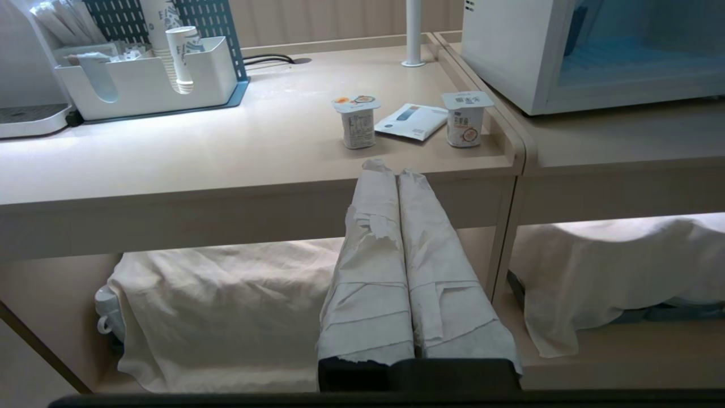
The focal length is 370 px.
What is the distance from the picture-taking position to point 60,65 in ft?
2.14

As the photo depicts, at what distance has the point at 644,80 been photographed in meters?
0.54

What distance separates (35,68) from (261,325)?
25.45 inches

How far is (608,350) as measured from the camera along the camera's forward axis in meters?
0.77

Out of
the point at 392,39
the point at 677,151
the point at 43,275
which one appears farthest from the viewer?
the point at 392,39

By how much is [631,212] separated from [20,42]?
3.402 feet

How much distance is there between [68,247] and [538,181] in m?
0.66

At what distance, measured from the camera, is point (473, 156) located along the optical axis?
48.5 cm

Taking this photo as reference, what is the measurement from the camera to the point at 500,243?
1.815 feet

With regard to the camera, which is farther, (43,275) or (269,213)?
(43,275)

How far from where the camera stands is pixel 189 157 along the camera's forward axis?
1.794ft

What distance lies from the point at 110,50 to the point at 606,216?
2.812 ft

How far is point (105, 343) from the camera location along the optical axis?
80.9 cm

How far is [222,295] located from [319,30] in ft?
2.37

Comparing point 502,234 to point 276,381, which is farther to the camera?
point 276,381

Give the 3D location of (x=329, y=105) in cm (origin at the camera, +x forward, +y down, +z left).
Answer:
(68.0, -18.4, 6.1)

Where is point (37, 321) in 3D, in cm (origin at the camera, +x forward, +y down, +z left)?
(66.3, 20.7, 58.5)

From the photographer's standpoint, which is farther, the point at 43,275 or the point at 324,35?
the point at 324,35

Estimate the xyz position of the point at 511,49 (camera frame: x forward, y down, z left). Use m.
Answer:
(0.573, -0.245, -0.232)

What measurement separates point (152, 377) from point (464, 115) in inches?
32.07

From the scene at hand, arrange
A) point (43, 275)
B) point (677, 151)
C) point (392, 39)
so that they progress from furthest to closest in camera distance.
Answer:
point (392, 39) > point (43, 275) > point (677, 151)

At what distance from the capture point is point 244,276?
30.48 inches

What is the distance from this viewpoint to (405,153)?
0.51 metres
